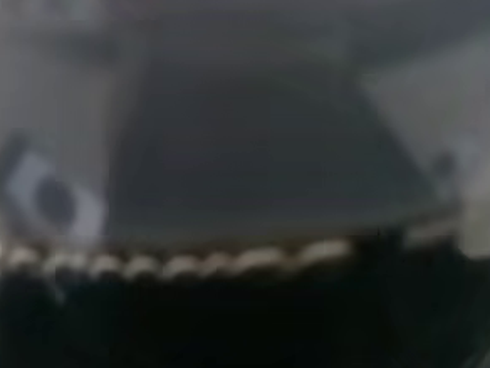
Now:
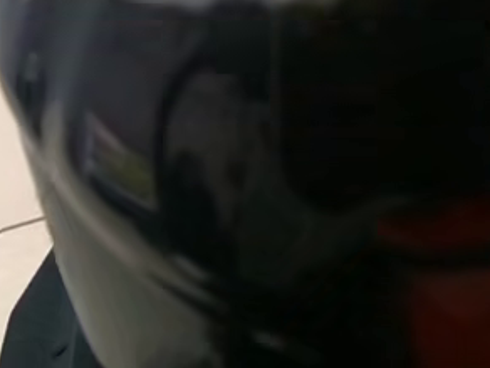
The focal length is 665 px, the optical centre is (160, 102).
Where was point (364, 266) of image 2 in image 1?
on the gripper
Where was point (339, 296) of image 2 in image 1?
on the gripper
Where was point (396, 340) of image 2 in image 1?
on the gripper
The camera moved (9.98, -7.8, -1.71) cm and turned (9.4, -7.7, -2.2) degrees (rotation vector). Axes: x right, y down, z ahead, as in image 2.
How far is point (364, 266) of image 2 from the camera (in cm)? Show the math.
Match in image 1: it moves with the camera, so can't triangulate
Estimated depth ≈ 8.2 cm
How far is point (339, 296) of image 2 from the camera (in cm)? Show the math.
Match in image 1: it moves with the camera, so can't triangulate
Estimated depth ≈ 7.9 cm
